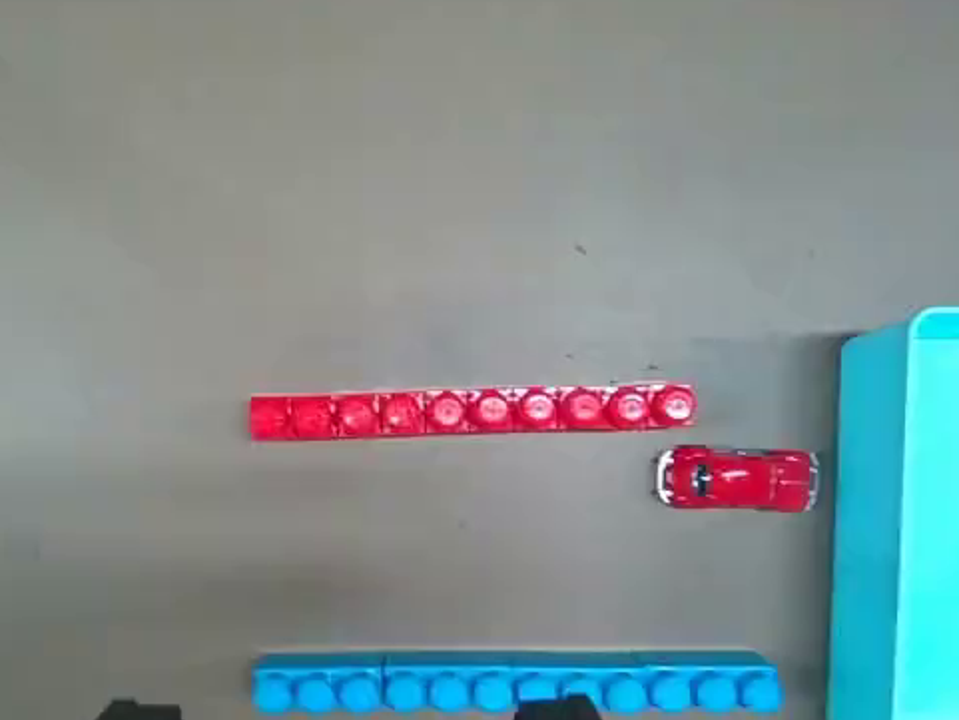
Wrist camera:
Operator: Which side of the photo, top or bottom, should a crop start from so that the blue block at column 627, row 683 disappears before the red block bar?
Robot: bottom
Operator: Sweeping sideways from the photo's centre, which direction gets you to the edge without ever passing the red block bar, right or left?
Robot: left
Operator: To tow the red block bar toward the nearer side edge of the picture, do you pull it right?
Robot: yes
Operator: For a grab at the centre of this view, which way would the grab be too far relative to the blue block at column 627, row 683, right or left?
Robot: left
Operator: If the items were numbered upward starting from the bottom of the picture, which of the blue block at column 627, row 683 or the red block bar gets the larger number?
Robot: the red block bar
